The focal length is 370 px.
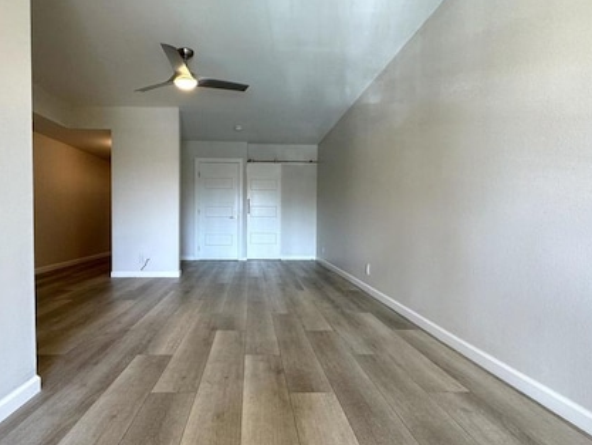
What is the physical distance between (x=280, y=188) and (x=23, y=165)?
601 cm

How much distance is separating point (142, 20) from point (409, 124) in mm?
2203

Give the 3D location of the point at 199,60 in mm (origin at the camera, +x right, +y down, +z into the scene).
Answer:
(-921, -1500, 3426)

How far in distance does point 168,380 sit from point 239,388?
0.36 metres

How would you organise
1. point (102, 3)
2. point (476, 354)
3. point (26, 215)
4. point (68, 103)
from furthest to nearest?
1. point (68, 103)
2. point (102, 3)
3. point (476, 354)
4. point (26, 215)

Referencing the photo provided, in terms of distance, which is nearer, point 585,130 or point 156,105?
point 585,130

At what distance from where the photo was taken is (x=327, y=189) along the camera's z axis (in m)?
6.41

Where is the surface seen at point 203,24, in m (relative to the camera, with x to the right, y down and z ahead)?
(-0.73, -1.51, 2.85)

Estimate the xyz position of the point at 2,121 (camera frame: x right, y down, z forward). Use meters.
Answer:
(-1.14, -0.39, 1.33)

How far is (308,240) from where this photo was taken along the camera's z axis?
7.48 metres

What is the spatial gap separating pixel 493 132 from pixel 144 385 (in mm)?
2117

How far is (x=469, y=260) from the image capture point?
7.17 feet

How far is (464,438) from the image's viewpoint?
1.37 m

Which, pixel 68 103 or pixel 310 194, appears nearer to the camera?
pixel 68 103

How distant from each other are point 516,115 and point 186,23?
7.64ft

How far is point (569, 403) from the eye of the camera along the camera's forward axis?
5.01ft

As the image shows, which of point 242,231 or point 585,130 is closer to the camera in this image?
point 585,130

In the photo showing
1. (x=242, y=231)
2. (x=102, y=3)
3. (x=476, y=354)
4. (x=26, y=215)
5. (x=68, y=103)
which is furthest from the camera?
(x=242, y=231)

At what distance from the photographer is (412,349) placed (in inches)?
90.6

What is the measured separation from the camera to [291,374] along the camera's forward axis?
184 cm

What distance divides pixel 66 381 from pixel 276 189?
5.95 meters

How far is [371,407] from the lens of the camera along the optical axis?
1.55 meters

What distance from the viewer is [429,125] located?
2.70 meters
